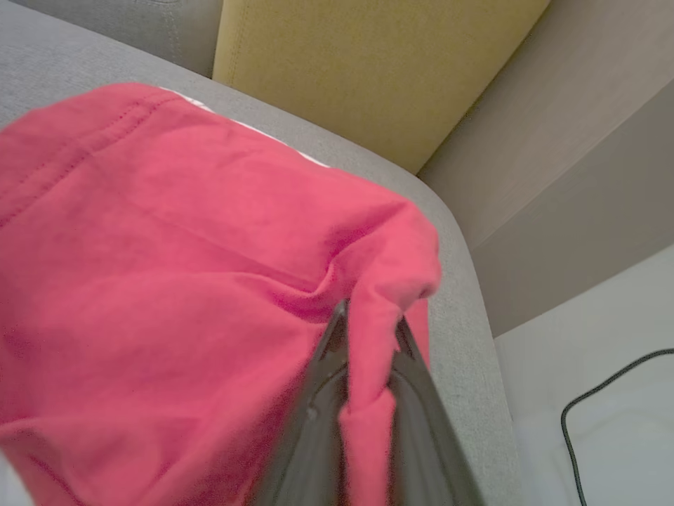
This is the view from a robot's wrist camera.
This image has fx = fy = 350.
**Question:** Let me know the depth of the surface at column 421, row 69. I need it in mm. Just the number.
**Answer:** 388

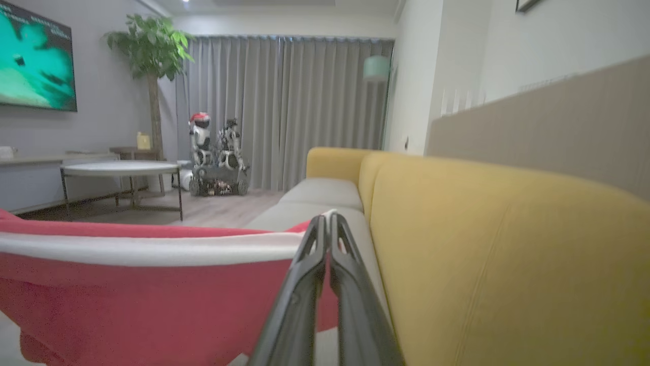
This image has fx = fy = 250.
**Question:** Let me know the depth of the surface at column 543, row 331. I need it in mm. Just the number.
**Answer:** 295

